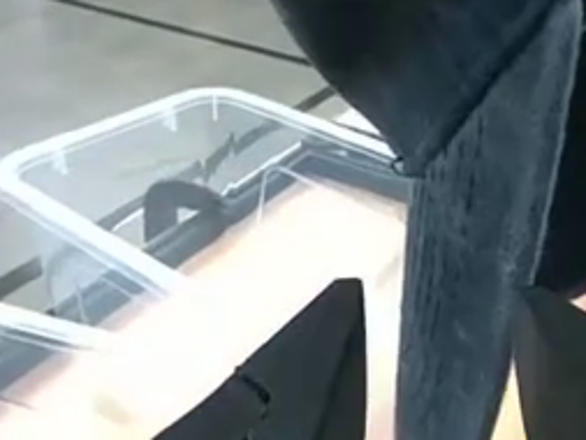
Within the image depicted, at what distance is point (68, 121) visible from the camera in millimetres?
2971

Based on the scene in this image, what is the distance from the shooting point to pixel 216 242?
65.8 cm

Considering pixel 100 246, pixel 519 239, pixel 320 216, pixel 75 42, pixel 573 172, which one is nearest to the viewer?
pixel 519 239

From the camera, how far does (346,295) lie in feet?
0.331

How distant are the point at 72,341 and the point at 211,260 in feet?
0.821

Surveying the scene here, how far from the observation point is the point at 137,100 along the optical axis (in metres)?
3.142

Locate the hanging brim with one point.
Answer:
[473, 295]

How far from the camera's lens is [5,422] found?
18.39 inches

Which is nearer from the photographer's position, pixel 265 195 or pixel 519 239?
pixel 519 239

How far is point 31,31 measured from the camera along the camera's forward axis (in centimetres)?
381.1

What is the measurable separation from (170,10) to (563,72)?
13.773ft

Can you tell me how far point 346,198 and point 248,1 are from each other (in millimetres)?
3769

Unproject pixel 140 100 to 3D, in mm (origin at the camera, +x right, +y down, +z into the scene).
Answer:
(-616, -492, 3143)

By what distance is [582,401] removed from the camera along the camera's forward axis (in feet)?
0.254

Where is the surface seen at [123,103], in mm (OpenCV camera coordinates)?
(-676, -478, 3121)

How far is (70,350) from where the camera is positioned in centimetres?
39.1

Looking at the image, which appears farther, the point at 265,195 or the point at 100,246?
the point at 265,195

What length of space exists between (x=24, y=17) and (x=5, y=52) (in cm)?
49.7
